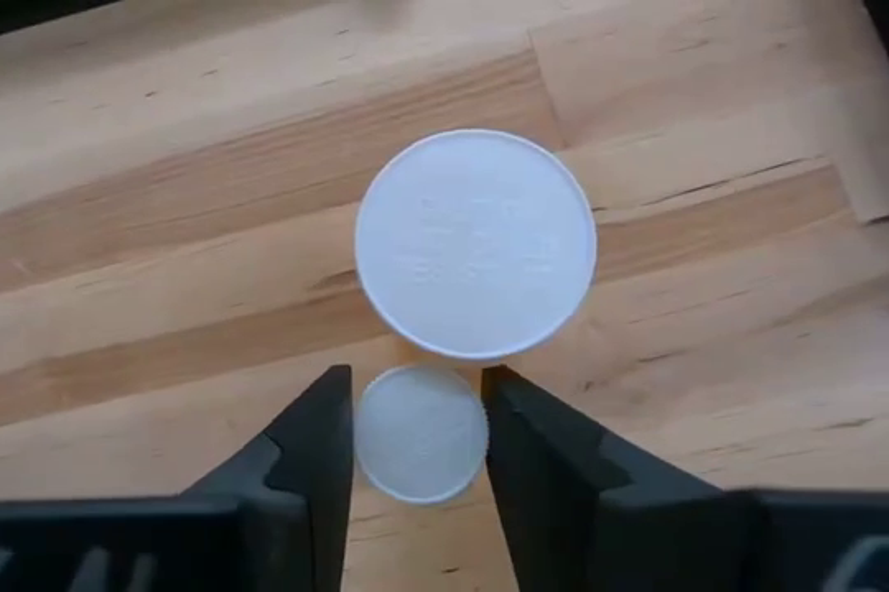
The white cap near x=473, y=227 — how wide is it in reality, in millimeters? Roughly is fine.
about 45 millimetres
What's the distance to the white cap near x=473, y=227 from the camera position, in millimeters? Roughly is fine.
about 103 millimetres
